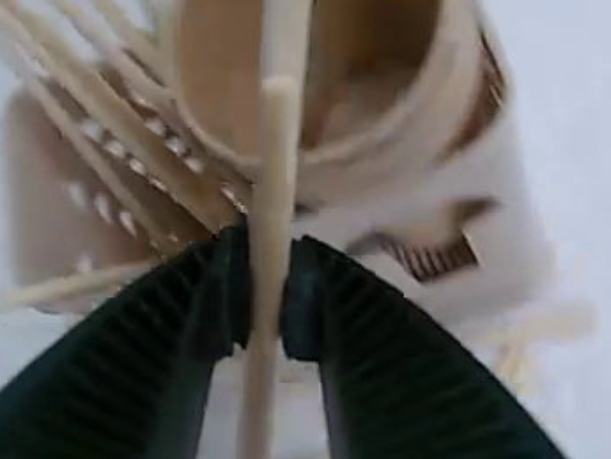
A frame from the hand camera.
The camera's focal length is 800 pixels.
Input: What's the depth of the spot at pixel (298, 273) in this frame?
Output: That's 13.1 centimeters.
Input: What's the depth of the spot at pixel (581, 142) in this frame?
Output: That's 36.6 centimeters.
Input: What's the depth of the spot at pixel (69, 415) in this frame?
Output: That's 9.4 centimeters.
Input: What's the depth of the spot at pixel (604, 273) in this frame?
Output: That's 34.5 centimeters.
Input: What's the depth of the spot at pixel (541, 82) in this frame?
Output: That's 38.2 centimeters.
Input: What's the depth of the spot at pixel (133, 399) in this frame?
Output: That's 9.7 centimeters.
